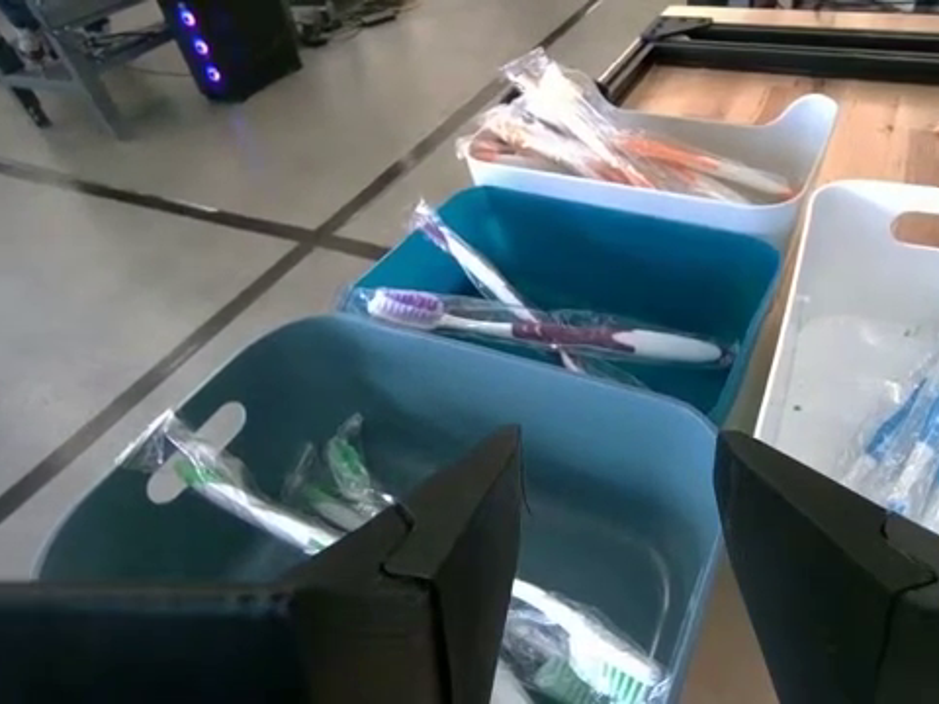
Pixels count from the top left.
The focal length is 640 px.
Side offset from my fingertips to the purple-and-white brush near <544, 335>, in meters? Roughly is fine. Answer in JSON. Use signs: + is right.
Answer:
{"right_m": -0.02}
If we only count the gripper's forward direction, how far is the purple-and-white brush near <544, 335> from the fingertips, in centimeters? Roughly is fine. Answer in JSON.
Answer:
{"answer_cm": 19}
